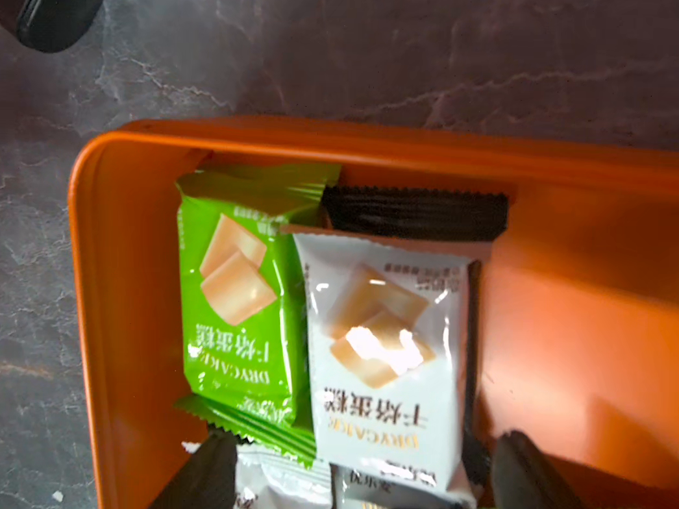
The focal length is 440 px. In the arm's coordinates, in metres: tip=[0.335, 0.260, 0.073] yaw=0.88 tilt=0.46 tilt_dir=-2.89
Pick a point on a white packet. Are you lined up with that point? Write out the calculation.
White packet: pixel (385, 345)
Going straight down, the gripper lands at: (400, 391)
Error right in the image ≈ -0.004 m
Error up in the image ≈ 0.013 m
Image right, in the arm's axes = (cos(yaw), sin(yaw)) = (cos(0.88), sin(0.88)) = (0.637, 0.771)
Image up, in the arm's axes = (-sin(yaw), cos(yaw)) = (-0.771, 0.637)
Move = error right × image right + error up × image up = -0.004 × (0.637, 0.771) + 0.013 × (-0.771, 0.637) = (-0.013, 0.005) m
Goal = tip + move = (0.335, 0.260) + (-0.013, 0.005) = (0.322, 0.265) m
Length of the move = √((-0.013)² + 0.005²) = 0.014 m
Lined up (within 0.02 m)? 0.014 < 0.02, so yes
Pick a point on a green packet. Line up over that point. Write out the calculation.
Green packet: pixel (239, 295)
Going straight down, the gripper lands at: (400, 391)
Error right in the image ≈ -0.051 m
Error up in the image ≈ 0.019 m
Image right, in the arm's axes = (cos(yaw), sin(yaw)) = (cos(0.88), sin(0.88)) = (0.637, 0.771)
Image up, in the arm's axes = (-sin(yaw), cos(yaw)) = (-0.771, 0.637)
Move = error right × image right + error up × image up = -0.051 × (0.637, 0.771) + 0.019 × (-0.771, 0.637) = (-0.047, -0.027) m
Goal = tip + move = (0.335, 0.260) + (-0.047, -0.027) = (0.288, 0.233) m
Length of the move = √((-0.047)² + (-0.027)²) = 0.054 m
Already lined up (within 0.02 m)? 0.054 ≥ 0.02, so no
